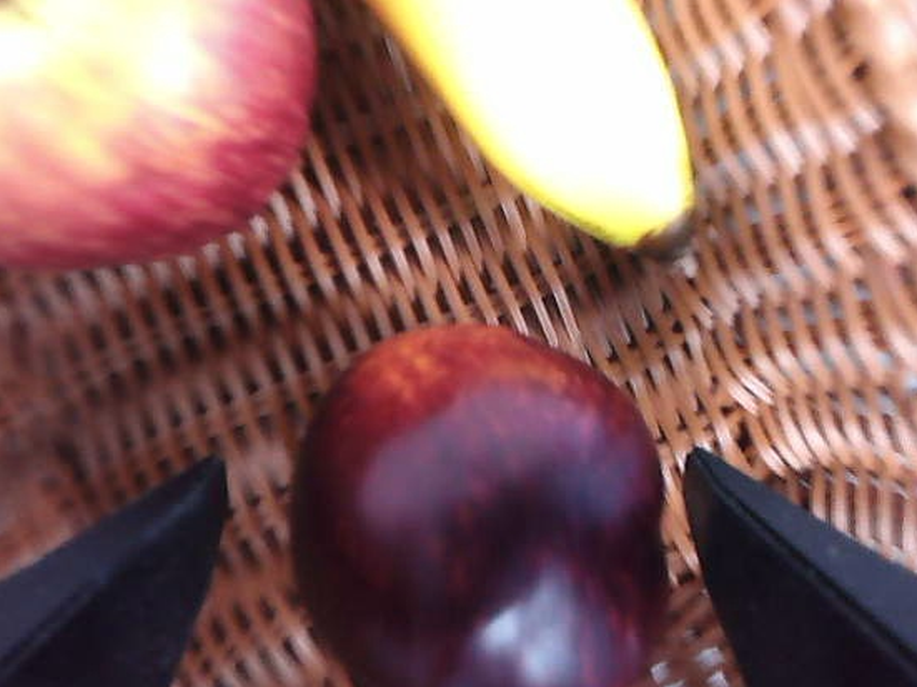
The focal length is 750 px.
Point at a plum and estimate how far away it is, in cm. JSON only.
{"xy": [480, 508], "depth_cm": 10.1}
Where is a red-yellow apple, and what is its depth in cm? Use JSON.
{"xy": [97, 77], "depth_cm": 9.1}
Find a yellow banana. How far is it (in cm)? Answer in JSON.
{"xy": [515, 59], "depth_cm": 12.1}
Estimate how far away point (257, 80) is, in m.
0.104
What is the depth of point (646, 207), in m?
0.126
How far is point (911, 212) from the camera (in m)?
0.118
